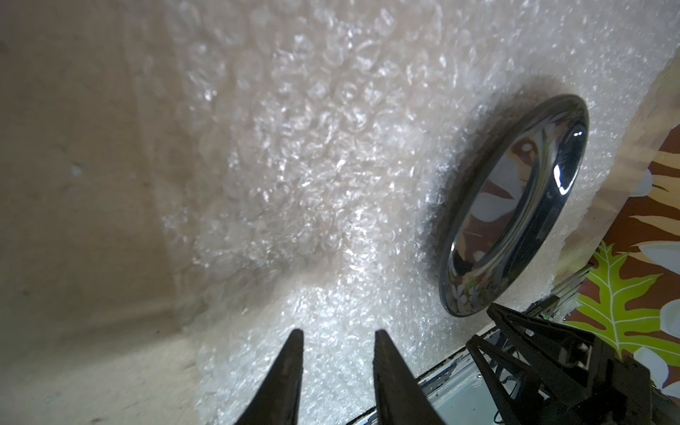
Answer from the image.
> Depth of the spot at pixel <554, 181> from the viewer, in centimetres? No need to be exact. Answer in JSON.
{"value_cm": 19}
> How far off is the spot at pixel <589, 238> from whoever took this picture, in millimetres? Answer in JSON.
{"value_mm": 418}
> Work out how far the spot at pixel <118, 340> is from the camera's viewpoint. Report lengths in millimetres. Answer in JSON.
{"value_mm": 80}
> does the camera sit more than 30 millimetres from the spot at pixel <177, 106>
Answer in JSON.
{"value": true}
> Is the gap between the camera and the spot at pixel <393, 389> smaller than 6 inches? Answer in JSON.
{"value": true}
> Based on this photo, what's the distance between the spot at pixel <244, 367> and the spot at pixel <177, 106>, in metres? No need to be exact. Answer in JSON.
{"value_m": 0.11}
